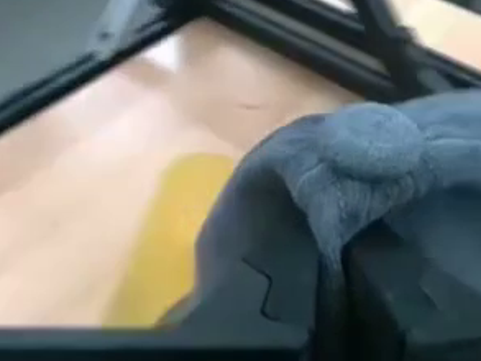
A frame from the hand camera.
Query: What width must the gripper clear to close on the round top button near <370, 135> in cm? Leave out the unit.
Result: 1.8
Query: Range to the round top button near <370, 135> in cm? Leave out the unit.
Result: 9.2
